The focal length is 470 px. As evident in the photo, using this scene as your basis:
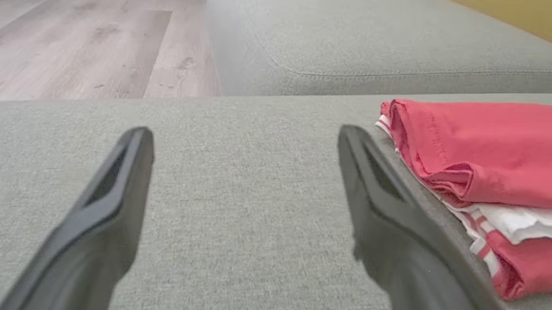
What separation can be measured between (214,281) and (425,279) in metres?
0.164

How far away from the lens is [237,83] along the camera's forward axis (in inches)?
32.43

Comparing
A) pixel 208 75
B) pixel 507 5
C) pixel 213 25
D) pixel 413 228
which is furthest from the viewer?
pixel 208 75

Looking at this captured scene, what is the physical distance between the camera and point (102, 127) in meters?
0.377

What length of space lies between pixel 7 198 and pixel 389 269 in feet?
0.872

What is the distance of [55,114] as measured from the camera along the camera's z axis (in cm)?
40.2

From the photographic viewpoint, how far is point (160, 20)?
215.3cm

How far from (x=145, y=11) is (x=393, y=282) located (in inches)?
95.07

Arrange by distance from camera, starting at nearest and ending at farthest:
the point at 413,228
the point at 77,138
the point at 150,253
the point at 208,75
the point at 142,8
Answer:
the point at 413,228, the point at 150,253, the point at 77,138, the point at 208,75, the point at 142,8

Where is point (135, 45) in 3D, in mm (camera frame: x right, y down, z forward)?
(-560, -435, 1779)

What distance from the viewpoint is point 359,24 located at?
79.1 centimetres

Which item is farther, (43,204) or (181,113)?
(181,113)

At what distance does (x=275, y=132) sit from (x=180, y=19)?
6.438 feet

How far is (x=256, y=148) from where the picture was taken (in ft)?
1.150

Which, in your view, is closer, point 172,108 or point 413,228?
point 413,228

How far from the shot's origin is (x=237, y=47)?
876 mm

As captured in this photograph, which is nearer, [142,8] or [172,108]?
[172,108]

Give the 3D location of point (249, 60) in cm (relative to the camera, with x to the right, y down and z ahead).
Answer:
(-4.6, -16.6, 79.2)

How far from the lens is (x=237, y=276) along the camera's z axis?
237 millimetres

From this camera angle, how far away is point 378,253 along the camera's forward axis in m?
0.096

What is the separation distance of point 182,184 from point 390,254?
8.88 inches

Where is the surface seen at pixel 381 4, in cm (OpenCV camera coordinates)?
(21.5, -30.9, 93.5)

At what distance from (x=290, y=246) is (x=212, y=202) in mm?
58
